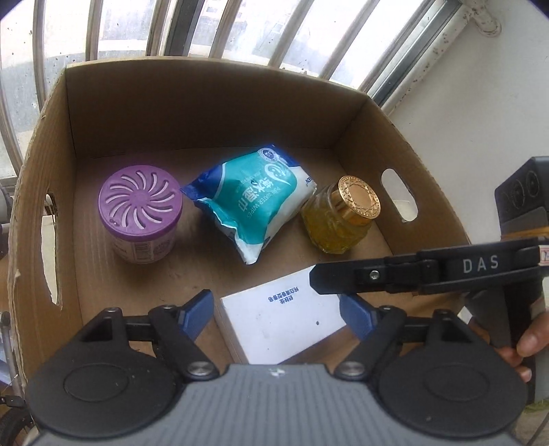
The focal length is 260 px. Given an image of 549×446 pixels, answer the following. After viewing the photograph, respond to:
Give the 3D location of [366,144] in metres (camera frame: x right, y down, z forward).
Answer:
(0.142, -0.138, 0.363)

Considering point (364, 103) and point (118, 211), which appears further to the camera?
point (364, 103)

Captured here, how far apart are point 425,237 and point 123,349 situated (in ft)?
1.13

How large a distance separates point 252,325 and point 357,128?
33.4 centimetres

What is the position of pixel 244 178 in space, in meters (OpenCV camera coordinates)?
(-0.023, -0.047, 0.211)

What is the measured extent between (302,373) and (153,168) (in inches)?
7.74

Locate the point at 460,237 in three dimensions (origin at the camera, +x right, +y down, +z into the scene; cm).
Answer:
(22.6, 0.3, 25.6)

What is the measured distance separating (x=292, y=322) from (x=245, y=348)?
4.2cm

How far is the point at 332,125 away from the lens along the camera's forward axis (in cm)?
36.9

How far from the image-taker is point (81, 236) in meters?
0.20

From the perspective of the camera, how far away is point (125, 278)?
0.649 ft

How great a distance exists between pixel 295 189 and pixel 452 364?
0.638ft

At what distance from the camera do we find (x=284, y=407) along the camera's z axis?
4.9cm

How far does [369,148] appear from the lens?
360 millimetres

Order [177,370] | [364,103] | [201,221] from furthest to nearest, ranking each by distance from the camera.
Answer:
[364,103] > [201,221] > [177,370]

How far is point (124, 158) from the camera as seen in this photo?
253 mm

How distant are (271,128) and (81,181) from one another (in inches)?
9.62

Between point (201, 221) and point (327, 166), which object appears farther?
point (327, 166)

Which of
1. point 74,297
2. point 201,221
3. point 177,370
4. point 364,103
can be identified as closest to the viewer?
point 177,370

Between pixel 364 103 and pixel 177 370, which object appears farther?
pixel 364 103

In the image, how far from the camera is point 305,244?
0.957 ft

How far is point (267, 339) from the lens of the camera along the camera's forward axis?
0.573 ft

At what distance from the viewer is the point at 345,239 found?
0.27 metres
